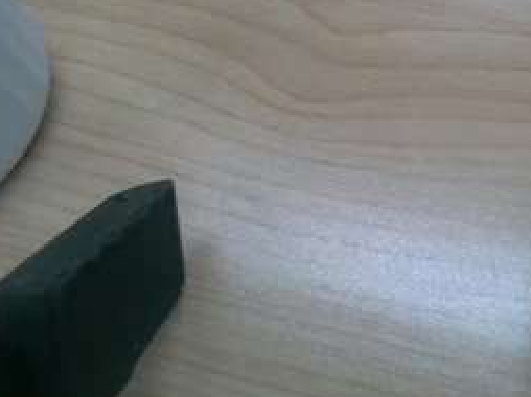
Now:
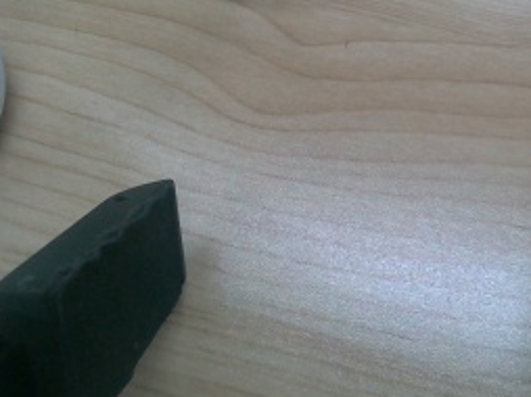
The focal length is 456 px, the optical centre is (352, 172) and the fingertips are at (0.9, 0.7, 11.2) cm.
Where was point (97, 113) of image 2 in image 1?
[139, 101]
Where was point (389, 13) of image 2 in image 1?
[423, 3]
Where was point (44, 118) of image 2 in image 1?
[87, 106]
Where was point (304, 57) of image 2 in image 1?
[341, 45]
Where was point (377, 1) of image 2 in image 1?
out of view
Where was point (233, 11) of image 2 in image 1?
[268, 1]
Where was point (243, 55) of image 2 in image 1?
[281, 43]
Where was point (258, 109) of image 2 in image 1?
[298, 96]
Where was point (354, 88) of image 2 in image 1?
[392, 76]
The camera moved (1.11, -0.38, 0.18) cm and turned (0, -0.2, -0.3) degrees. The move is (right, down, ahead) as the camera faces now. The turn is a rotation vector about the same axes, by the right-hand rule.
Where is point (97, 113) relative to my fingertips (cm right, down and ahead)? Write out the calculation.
Match in image 1: (139, 101)
Lens distortion: small
With the camera's turn undone = (139, 101) rotated by (0, 0.2, 0.3) degrees = (141, 100)
Parallax in x = 141 - 97 = 44 px
Pixels from centre = 141 - 352 = -211 px
Depth = (focal length * move right - pixels from centre * move ahead) / parallax = (456 * 1.11 - (-211) * 0.18) / 44 = (506.16 - (-37.98)) / 44 = 544.14 / 44 = 12.4 cm
Right of the camera = (x - centre x) * depth / focal length = (97 - 352) * 12.4 / 456 = -6.9 cm
Down from the camera = (y - centre y) * depth / focal length = (113 - 172) * 12.4 / 456 = -1.6 cm
Offset = (right, down, depth) - fingertips = (-6.9, -1.6, 12.4) - (0.9, 0.7, 11.2) = (-7.8, -2.3, 1.2) cm
Would the fingertips close on that exact spot? no
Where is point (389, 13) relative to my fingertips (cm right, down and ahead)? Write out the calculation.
Match in image 1: (423, 3)
Lens distortion: small
With the camera's turn undone = (423, 3) rotated by (0, 0.2, 0.3) degrees = (426, 3)
Parallax in x = 426 - 389 = 37 px
Pixels from centre = 426 - 352 = 74 px
Depth = (focal length * move right - pixels from centre * move ahead) / parallax = (456 * 1.11 - 74 * 0.18) / 37 = (506.16 - 13.32) / 37 = 492.84 / 37 = 13.3 cm
Right of the camera = (x - centre x) * depth / focal length = (389 - 352) * 13.3 / 456 = 1.1 cm
Down from the camera = (y - centre y) * depth / focal length = (13 - 172) * 13.3 / 456 = -4.6 cm
Offset = (right, down, depth) - fingertips = (1.1, -4.6, 13.3) - (0.9, 0.7, 11.2) = (0.2, -5.3, 2.1) cm
Would the fingertips close on that exact spot? no
